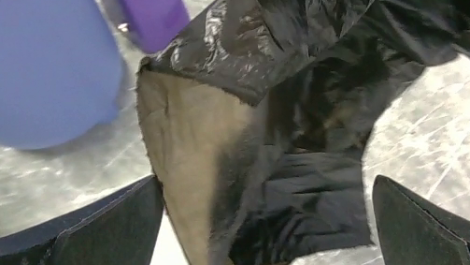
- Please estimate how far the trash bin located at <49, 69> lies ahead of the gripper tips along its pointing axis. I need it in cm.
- About 19.1 centimeters, forward only.
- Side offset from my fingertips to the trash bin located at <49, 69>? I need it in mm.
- 218 millimeters to the left or so.
